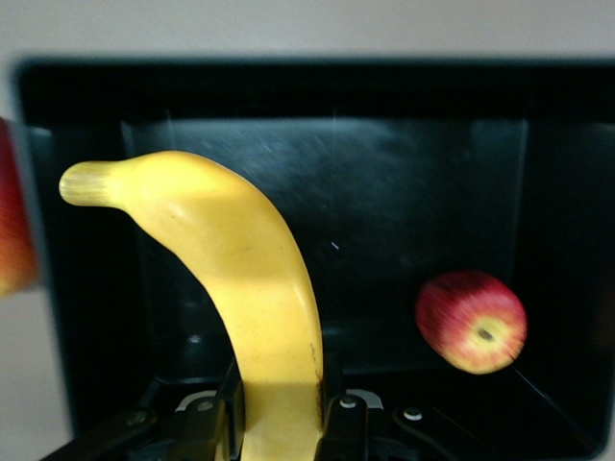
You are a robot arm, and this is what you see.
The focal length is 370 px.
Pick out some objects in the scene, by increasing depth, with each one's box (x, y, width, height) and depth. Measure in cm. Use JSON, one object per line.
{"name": "red apple", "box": [0, 119, 37, 178], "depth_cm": 23.8}
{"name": "red apple", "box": [415, 270, 113, 105], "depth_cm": 24.4}
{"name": "black plastic bin", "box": [15, 59, 600, 401], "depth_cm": 28.7}

